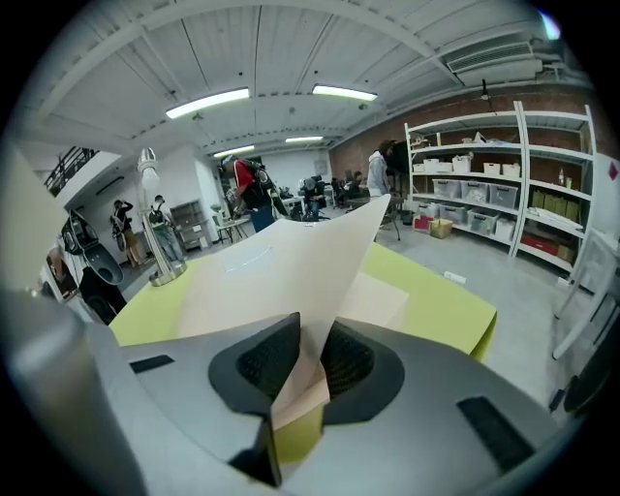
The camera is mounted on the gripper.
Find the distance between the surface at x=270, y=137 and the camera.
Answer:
3.880 m
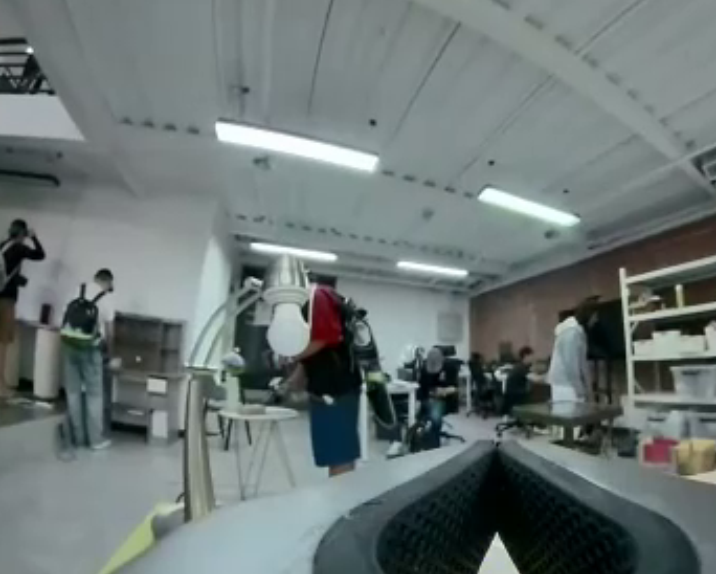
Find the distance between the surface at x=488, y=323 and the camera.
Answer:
5.585 m
